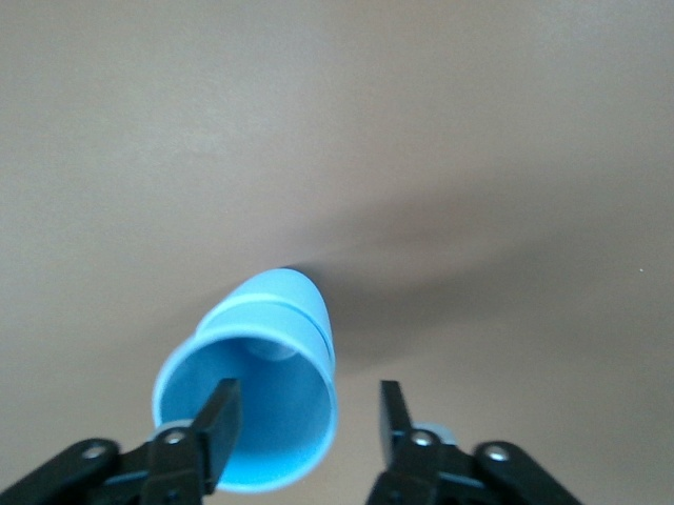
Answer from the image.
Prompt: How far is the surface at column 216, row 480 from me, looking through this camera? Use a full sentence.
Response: The distance from the camera to the surface at column 216, row 480 is 128mm.

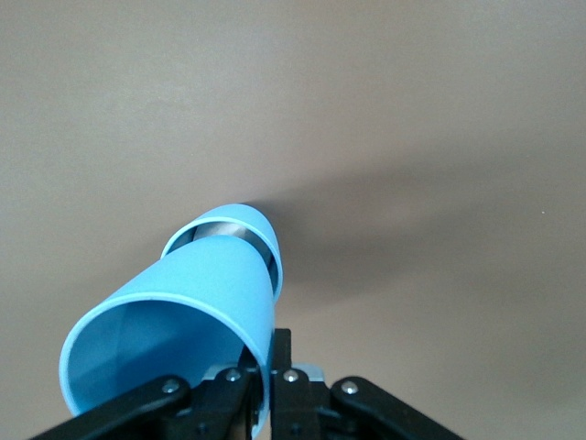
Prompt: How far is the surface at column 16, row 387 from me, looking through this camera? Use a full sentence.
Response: The distance from the camera to the surface at column 16, row 387 is 359mm.

